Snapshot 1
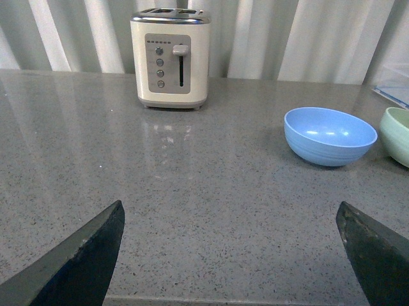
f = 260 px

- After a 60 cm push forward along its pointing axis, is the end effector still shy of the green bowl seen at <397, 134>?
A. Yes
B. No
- B
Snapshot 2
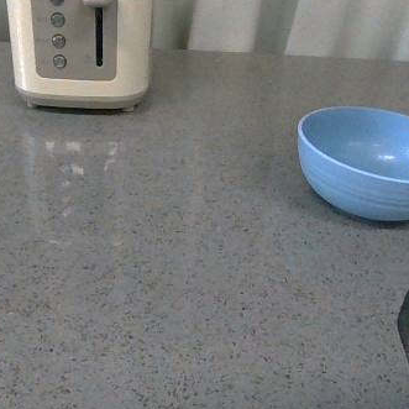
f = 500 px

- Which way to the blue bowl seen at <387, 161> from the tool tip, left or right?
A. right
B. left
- A
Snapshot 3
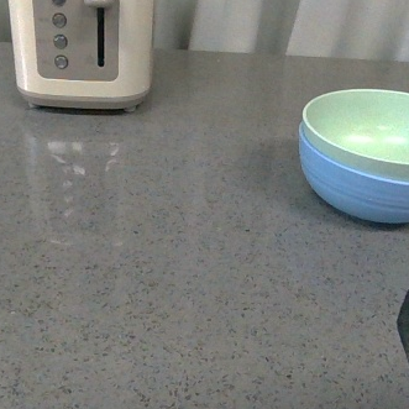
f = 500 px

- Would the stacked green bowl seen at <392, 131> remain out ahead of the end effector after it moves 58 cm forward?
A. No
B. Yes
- A
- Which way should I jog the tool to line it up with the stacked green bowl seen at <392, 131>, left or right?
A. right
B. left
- A
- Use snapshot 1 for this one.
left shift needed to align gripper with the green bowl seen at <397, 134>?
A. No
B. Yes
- A
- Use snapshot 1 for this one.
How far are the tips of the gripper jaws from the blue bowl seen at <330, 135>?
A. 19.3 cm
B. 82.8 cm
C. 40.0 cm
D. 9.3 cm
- C
